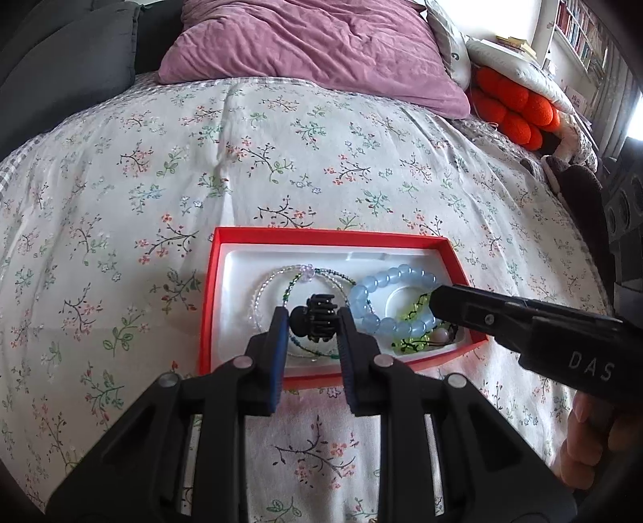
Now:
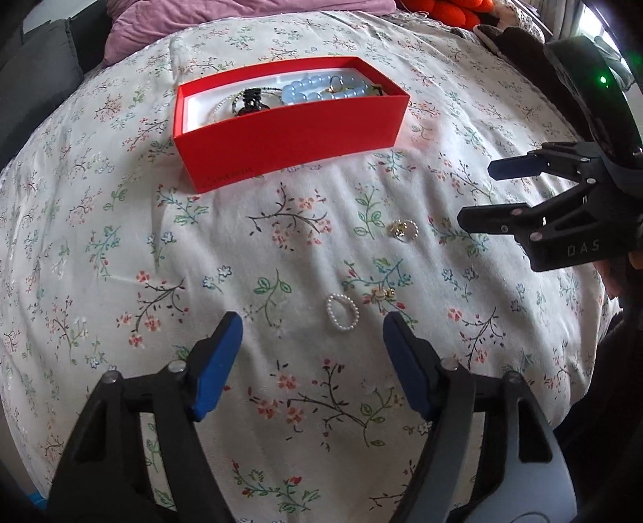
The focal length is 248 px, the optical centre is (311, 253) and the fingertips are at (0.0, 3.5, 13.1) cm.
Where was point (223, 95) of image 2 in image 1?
[273, 261]
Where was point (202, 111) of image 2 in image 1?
[241, 281]
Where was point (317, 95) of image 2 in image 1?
[392, 322]
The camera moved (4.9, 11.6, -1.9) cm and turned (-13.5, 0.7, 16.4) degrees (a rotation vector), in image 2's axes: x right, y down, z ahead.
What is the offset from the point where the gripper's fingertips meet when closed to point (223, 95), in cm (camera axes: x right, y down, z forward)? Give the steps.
In image 1: (273, 261)
Lens distortion: too large to triangulate
Depth by eye ≈ 17.6 cm
Right of the camera ≈ -7.7 cm
Down from the camera ≈ -13.8 cm
Offset = (right, down, depth) - fingertips = (-7.7, -13.8, 17.6) - (0.0, 3.5, 13.1) = (-7.7, -17.3, 4.5) cm
If I closed now, would that point be between the fingertips? no
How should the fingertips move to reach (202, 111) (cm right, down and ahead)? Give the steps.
In image 1: (241, 281)
Lens distortion: too large to triangulate
Depth by eye ≈ 16.8 cm
Right of the camera ≈ -9.1 cm
Down from the camera ≈ -11.9 cm
Offset = (right, down, depth) - fingertips = (-9.1, -11.9, 16.8) - (0.0, 3.5, 13.1) = (-9.1, -15.4, 3.7) cm
If I closed now, would that point be between the fingertips? no
